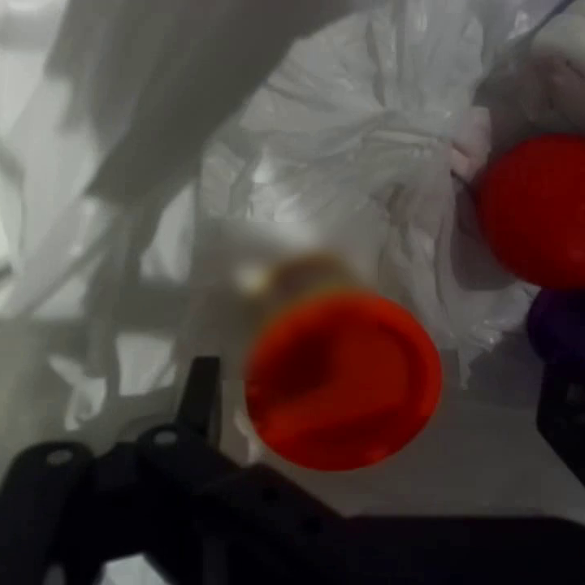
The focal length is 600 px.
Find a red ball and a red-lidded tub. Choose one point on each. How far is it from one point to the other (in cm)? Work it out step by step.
Red ball: at (564, 210), depth: about 15.7 cm
Red-lidded tub: at (346, 381), depth: about 15.4 cm
Difference in the image plane: about 7.3 cm
Depth difference = 15.7 - 15.4 = 0.3 cm
Distance = sqrt(difference in the image plane^2 + depth difference^2) = sqrt(7.3^2 + 0.3^2) = 7.3 cm
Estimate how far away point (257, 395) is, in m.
0.15
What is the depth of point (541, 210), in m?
0.16
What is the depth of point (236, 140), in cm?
17.3
